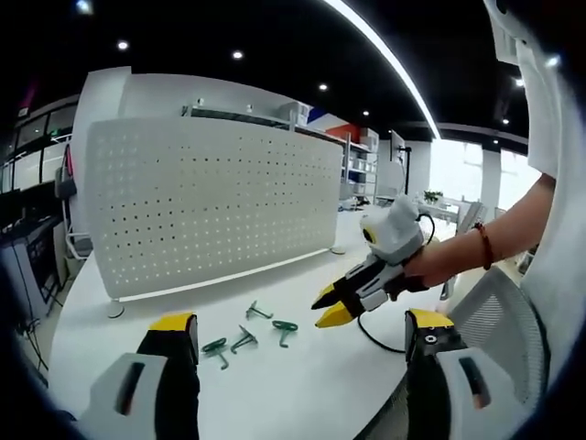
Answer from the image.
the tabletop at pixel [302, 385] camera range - 190 millimeters
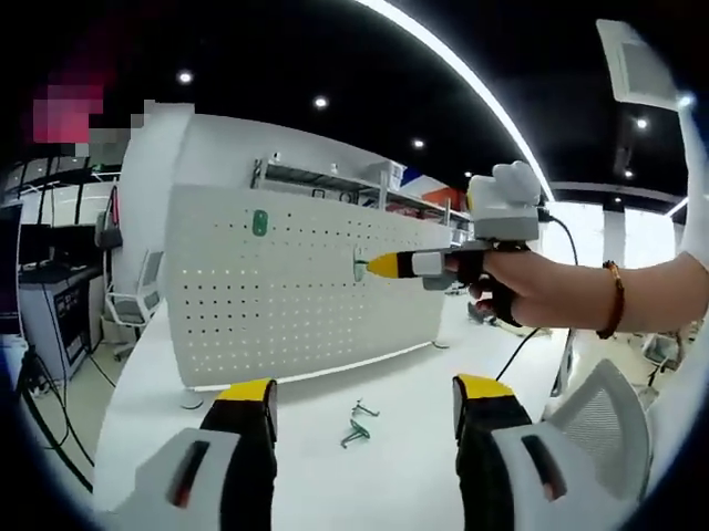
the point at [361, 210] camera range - 486 millimeters
